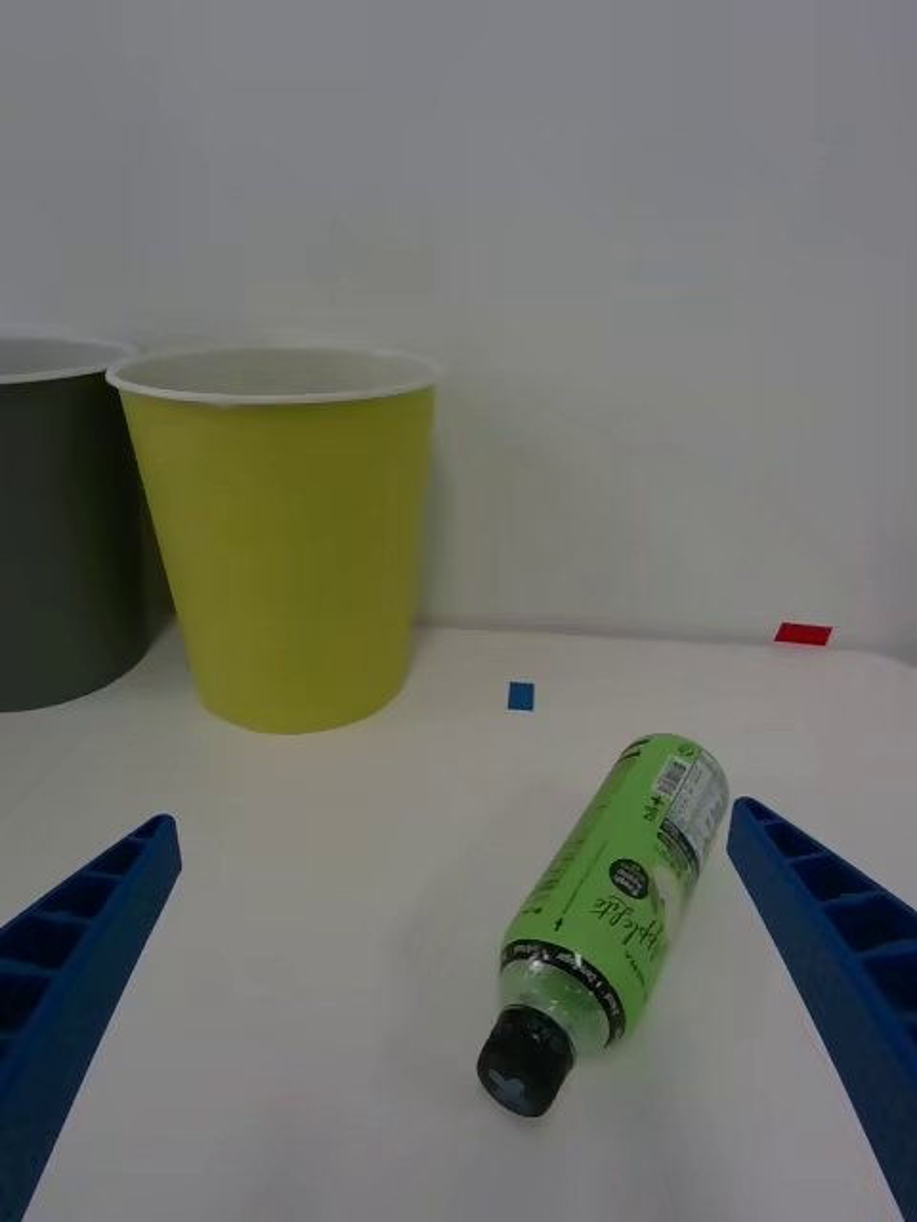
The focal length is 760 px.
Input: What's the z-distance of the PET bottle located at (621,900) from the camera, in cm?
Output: ~31.1 cm
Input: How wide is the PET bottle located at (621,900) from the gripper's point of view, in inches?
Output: ~2.4 in
